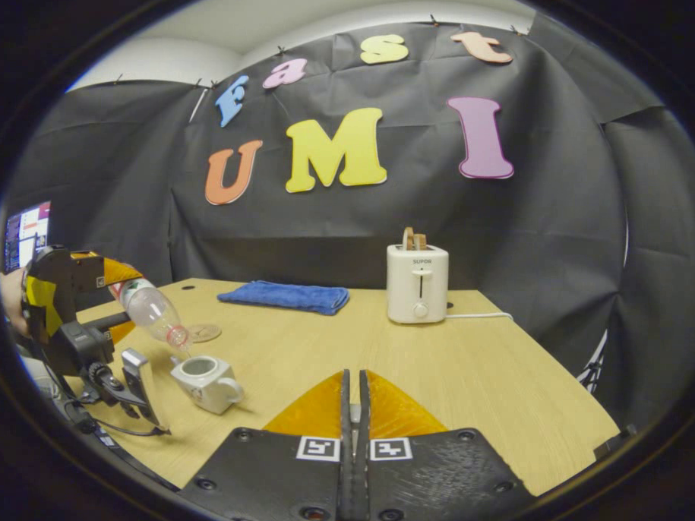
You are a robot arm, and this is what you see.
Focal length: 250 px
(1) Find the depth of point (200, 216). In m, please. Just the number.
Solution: 0.880
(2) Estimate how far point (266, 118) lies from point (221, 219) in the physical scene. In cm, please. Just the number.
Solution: 49.8
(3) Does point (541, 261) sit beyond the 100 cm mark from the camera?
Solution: no
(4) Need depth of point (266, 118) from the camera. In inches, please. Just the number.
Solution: 30.3
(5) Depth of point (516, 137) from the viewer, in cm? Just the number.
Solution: 44.1
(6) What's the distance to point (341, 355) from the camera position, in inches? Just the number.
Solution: 13.7
